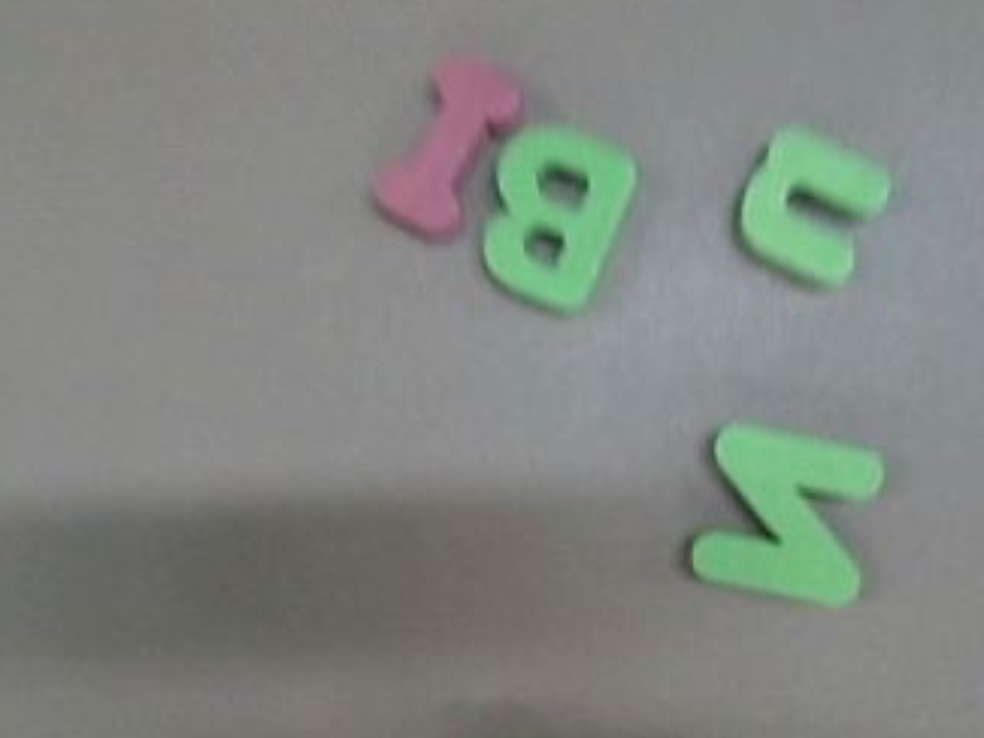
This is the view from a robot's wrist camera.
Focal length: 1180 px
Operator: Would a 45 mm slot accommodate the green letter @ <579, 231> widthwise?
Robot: yes
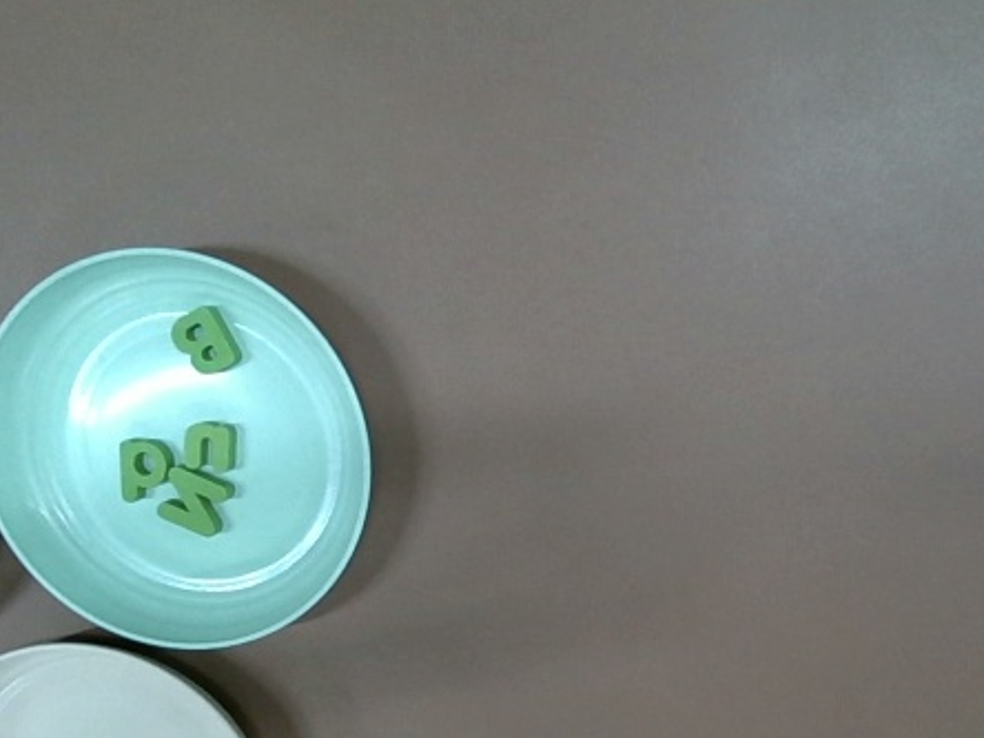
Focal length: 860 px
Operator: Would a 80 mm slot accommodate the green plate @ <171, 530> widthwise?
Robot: no
